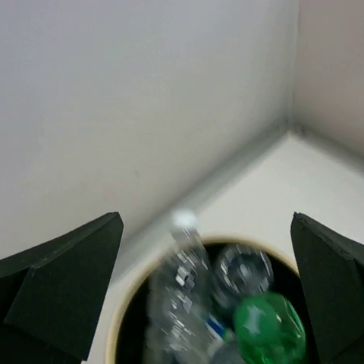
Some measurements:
Laterally, the green bottle at column 269, row 325 lies away from the gripper tips by two inches right.
Along the camera's viewing axis, the green bottle at column 269, row 325 is eleven inches out.
